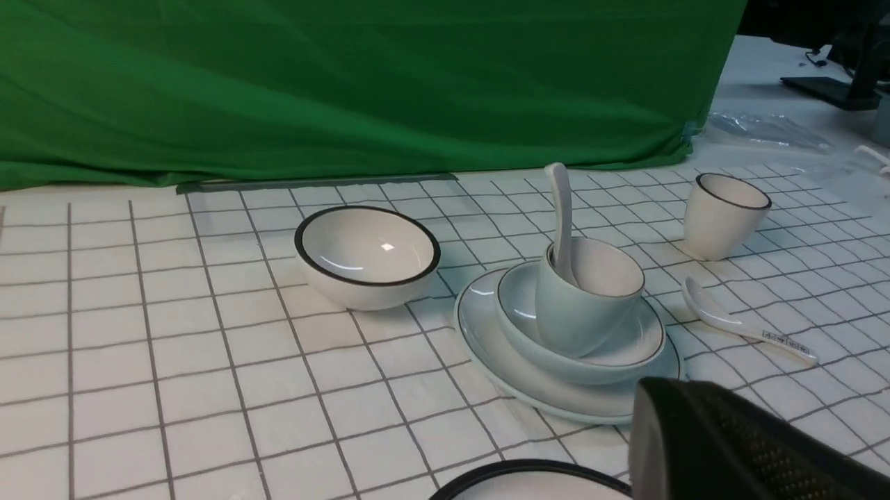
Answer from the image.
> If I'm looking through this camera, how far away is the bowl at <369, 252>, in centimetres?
Roughly 52.5 centimetres.
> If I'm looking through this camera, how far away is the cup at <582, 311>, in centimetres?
Roughly 43.4 centimetres.
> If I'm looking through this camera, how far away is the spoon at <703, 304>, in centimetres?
Roughly 57.4 centimetres.
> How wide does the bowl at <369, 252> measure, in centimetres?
The bowl at <369, 252>: about 10.7 centimetres.
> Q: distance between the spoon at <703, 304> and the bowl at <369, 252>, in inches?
Around 12.1 inches, point to point.
